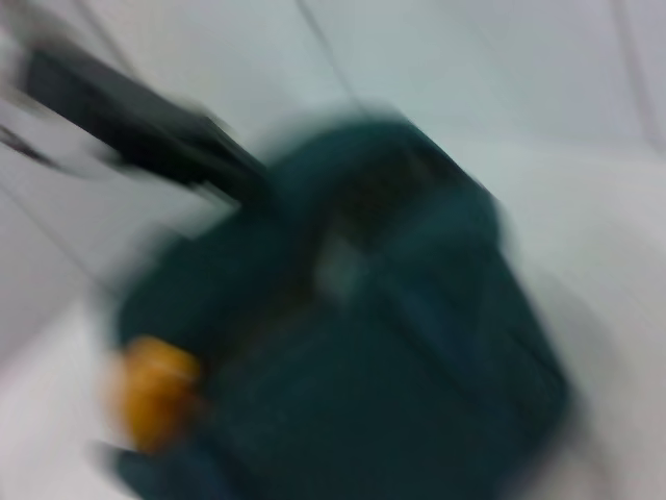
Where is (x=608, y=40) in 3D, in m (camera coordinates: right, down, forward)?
(0.189, -0.149, 0.448)

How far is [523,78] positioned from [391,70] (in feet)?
0.496

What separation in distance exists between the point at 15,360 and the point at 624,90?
627 mm

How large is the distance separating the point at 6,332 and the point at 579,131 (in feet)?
2.001

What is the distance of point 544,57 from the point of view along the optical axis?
494 millimetres

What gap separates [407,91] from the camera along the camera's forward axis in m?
0.619

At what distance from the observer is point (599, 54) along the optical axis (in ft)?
1.512

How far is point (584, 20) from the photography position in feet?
1.472

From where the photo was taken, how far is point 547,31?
0.476 metres

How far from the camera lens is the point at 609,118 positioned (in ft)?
1.566

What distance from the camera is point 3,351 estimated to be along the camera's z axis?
0.667m

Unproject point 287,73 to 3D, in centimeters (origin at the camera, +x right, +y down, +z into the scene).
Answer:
(-6.2, -21.2, 75.2)

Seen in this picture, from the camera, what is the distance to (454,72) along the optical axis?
0.571 meters

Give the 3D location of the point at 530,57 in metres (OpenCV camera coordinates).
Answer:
(0.150, -0.154, 0.503)

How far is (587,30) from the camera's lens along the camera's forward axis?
17.87 inches
